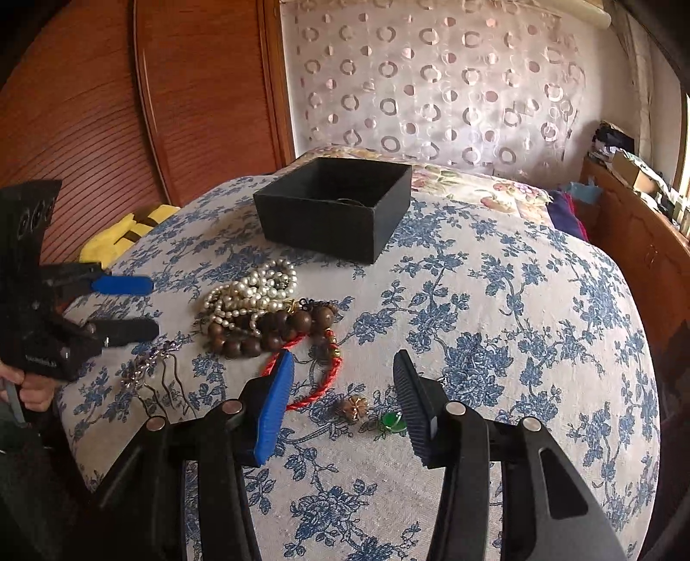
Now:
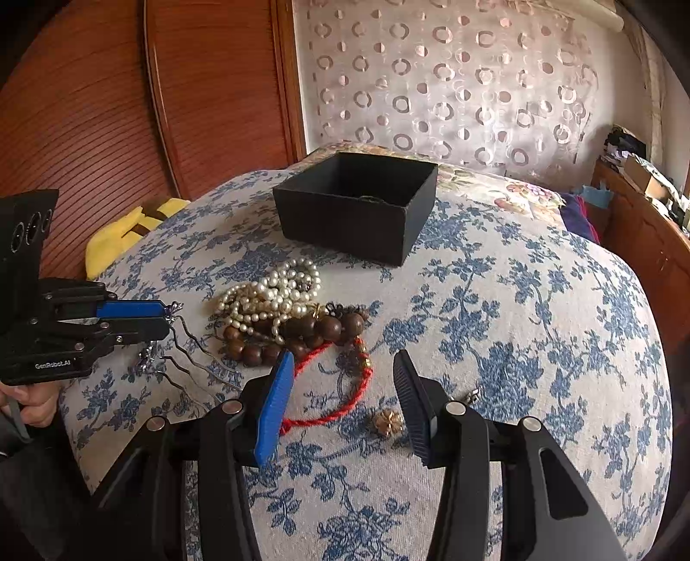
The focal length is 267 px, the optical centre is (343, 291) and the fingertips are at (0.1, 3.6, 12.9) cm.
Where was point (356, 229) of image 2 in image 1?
[330, 230]
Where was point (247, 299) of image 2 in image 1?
[229, 297]
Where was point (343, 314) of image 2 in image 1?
[314, 308]
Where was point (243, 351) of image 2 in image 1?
[225, 345]
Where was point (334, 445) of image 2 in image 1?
[305, 429]
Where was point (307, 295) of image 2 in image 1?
[283, 292]
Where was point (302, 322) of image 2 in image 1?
[276, 316]
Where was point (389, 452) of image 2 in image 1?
[356, 435]
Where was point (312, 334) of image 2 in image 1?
[286, 327]
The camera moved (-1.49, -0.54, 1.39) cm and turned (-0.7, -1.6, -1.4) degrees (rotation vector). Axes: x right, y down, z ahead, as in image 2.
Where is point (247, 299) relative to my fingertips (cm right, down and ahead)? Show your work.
Match in image 1: (229, 297)
Lens distortion: small
With the camera's turn undone = (229, 297) rotated by (0.7, 1.6, 1.4) degrees = (238, 291)
Parallax in x = 238 - 247 = -9 px, too small to triangulate
Estimated depth ≈ 19.2 cm
Right of the camera ≈ -7.3 cm
Down from the camera ≈ 0.6 cm
Offset = (right, down, depth) - fingertips = (-7.3, 0.6, 19.2) - (0.1, 3.6, 12.9) = (-7.4, -3.0, 6.3) cm
Between the fingers? no
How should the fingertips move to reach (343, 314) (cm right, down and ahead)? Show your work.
Match in image 1: (314, 308)
Lens distortion: small
With the camera's turn undone = (314, 308) rotated by (0.7, 1.6, 1.4) degrees = (321, 304)
Parallax in x = 321 - 343 = -22 px
Pixels from centre = 321 - 343 = -22 px
Depth = (focal length × move right - pixels from centre × move ahead) / parallax = (267 × (-1.49) - (-22) × 1.39) / (-22) = (-397.83 - (-30.58)) / (-22) = -367.25 / (-22) = 16.7 cm
Right of the camera = (x - centre x) × depth / focal length = (343 - 343) × 16.7 / 267 = 0.0 cm
Down from the camera = (y - centre y) × depth / focal length = (314 - 291) × 16.7 / 267 = 1.4 cm
Offset = (right, down, depth) - fingertips = (0.0, 1.4, 16.7) - (0.1, 3.6, 12.9) = (-0.1, -2.2, 3.8) cm
Between the fingers? no
